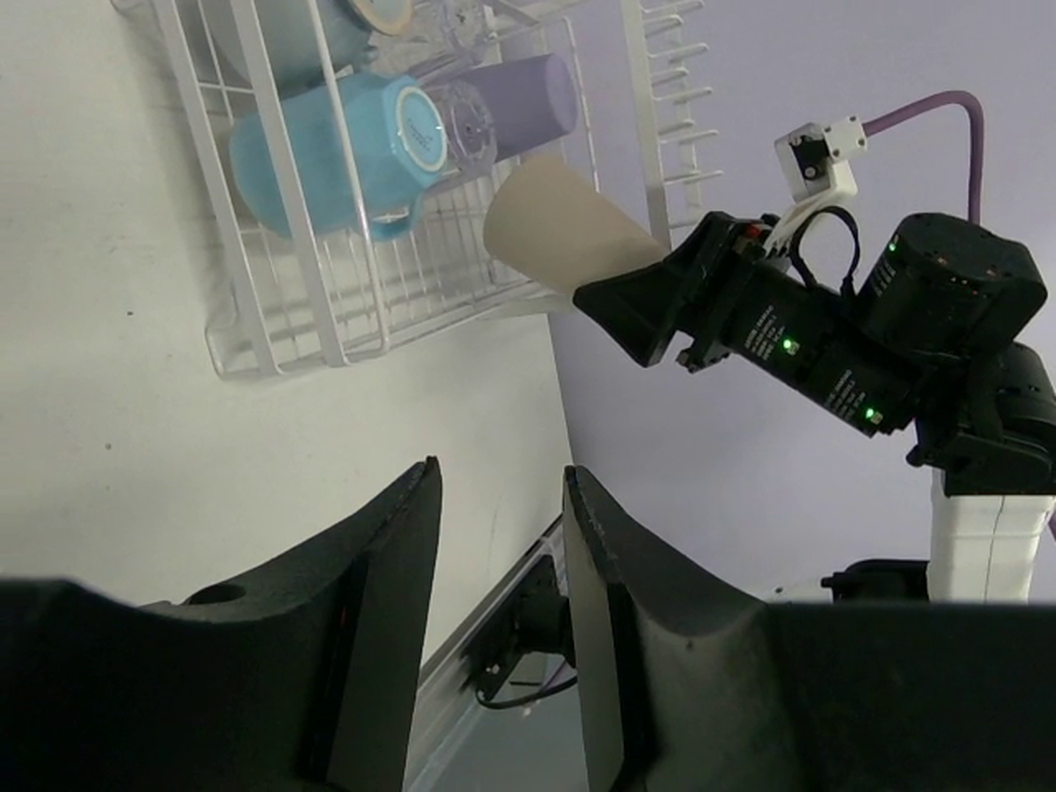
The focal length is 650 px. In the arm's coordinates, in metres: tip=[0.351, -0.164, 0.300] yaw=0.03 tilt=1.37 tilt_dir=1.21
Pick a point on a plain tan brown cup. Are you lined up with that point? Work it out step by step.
Plain tan brown cup: at (553, 240)
Spot straight below the gripper: left of the picture
Gap right in the picture ≈ 0.235 m
Gap up in the picture ≈ 0.198 m
Picture right, in the arm's axes = (cos(yaw), sin(yaw)) = (cos(0.03), sin(0.03)) = (1.000, 0.030)
Picture up, in the arm's axes = (-sin(yaw), cos(yaw)) = (-0.030, 1.000)
Move = gap right × picture right + gap up × picture up = 0.235 × (1.000, 0.030) + 0.198 × (-0.030, 1.000) = (0.229, 0.205) m
Target = tip + move = (0.351, -0.164) + (0.229, 0.205) = (0.580, 0.041) m
Length of the move = √(0.229² + 0.205²) = 0.307 m
Lined up (within 0.02 m)? 0.307 ≥ 0.02, so no
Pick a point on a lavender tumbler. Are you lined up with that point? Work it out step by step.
Lavender tumbler: at (528, 99)
Spot straight below the gripper: left of the picture
Gap right in the picture ≈ 0.242 m
Gap up in the picture ≈ 0.326 m
Picture right, in the arm's axes = (cos(yaw), sin(yaw)) = (cos(0.03), sin(0.03)) = (1.000, 0.030)
Picture up, in the arm's axes = (-sin(yaw), cos(yaw)) = (-0.030, 1.000)
Move = gap right × picture right + gap up × picture up = 0.242 × (1.000, 0.030) + 0.326 × (-0.030, 1.000) = (0.232, 0.333) m
Target = tip + move = (0.351, -0.164) + (0.232, 0.333) = (0.583, 0.169) m
Length of the move = √(0.232² + 0.333²) = 0.406 m
Lined up (within 0.02 m)? 0.406 ≥ 0.02, so no
